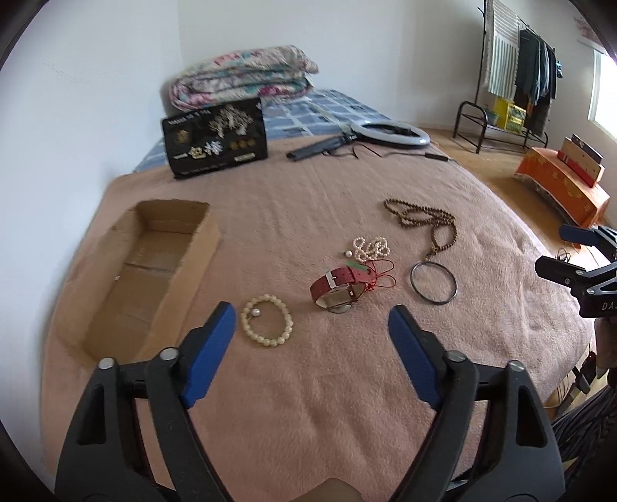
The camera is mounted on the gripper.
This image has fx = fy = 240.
How far apart, point to point, are the black printed box at x=216, y=137 and the pink blanket at x=308, y=386? A rough figure will do.
=> Approx. 0.50 m.
Who's closer to the camera, the open cardboard box at x=143, y=270 or the pink blanket at x=308, y=386?
=> The pink blanket.
Judging from the image, how far is the folded quilt at x=243, y=75 from the open cardboard box at x=143, y=270? A rough figure will do.
=> Approx. 1.04 m.
The black printed box at x=216, y=137 — depth? A rough figure will do.
=> Approx. 0.46 m.
